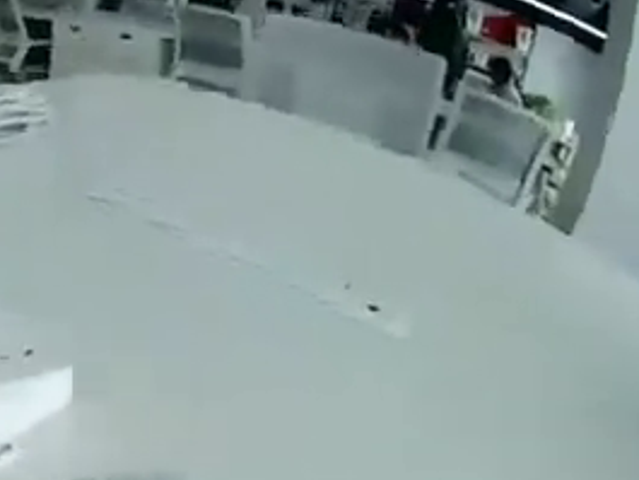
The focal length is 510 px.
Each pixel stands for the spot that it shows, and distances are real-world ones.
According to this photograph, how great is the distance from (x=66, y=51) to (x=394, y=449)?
10.471 ft

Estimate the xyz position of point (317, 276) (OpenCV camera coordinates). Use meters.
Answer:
(-0.002, 0.026, 0.378)

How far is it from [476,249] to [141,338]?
0.409 metres

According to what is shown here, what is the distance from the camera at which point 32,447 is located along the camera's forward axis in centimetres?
17.1

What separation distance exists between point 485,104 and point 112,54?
2010 millimetres

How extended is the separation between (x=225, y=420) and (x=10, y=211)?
0.248 meters

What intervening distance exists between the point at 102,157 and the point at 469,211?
475mm

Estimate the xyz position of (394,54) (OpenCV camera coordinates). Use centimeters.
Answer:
(18.8, -40.8, 108.5)

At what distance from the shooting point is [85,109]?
2.117ft

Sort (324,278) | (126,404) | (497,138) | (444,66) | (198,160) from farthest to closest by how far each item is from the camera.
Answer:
1. (497,138)
2. (444,66)
3. (198,160)
4. (324,278)
5. (126,404)

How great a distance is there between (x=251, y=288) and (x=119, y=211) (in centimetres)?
13.4

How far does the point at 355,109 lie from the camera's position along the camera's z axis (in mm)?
1126

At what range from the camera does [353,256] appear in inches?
16.87

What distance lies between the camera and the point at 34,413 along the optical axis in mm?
182

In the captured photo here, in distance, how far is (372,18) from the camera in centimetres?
460.5

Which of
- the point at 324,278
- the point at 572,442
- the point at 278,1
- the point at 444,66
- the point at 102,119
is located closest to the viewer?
the point at 572,442

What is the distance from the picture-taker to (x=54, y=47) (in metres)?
2.749

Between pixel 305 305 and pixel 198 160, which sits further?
pixel 198 160

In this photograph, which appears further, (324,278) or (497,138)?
(497,138)

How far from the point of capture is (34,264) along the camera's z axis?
0.934 ft

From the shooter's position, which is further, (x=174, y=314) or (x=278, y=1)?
(x=278, y=1)

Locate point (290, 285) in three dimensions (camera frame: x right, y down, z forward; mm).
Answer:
(-20, 32, 355)

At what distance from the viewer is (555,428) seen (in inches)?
12.14
